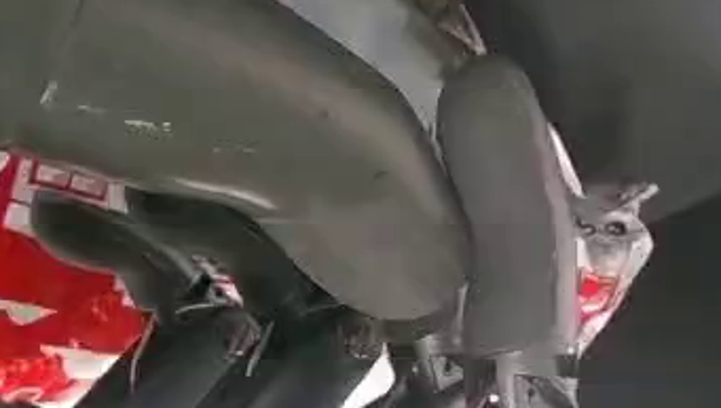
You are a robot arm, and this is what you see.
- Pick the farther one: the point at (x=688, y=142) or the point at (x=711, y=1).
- the point at (x=688, y=142)
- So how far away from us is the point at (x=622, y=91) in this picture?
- 0.307 m
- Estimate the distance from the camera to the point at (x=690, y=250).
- 0.336 m
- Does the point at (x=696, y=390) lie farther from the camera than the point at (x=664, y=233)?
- nope
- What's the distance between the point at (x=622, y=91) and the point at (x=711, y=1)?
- 0.041 m
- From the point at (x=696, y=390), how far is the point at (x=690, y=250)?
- 0.063 m
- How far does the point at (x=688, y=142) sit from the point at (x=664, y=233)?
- 0.037 m
